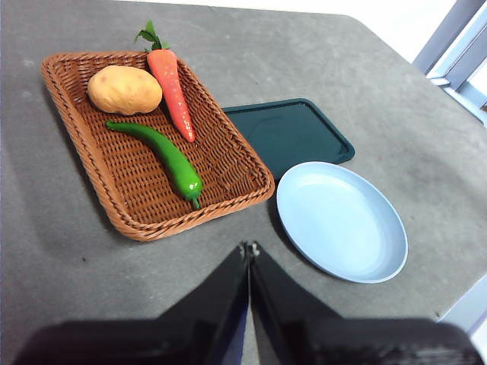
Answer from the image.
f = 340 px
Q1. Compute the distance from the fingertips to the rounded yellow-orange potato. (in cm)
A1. 38.1

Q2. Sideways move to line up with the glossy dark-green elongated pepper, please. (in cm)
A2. 12.0 left

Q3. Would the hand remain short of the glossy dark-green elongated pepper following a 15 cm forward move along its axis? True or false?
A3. True

